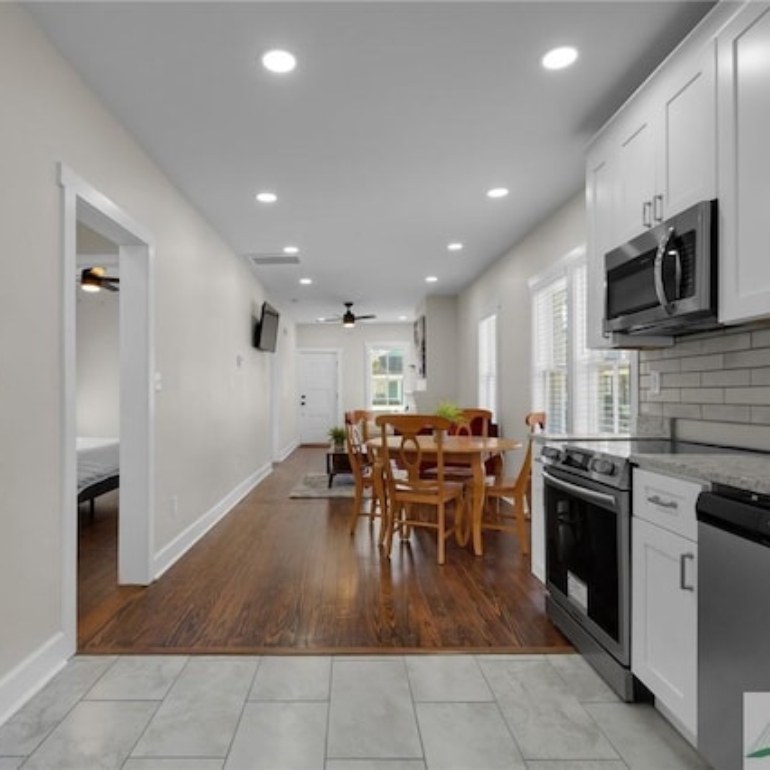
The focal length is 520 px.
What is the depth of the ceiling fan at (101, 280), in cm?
460.9
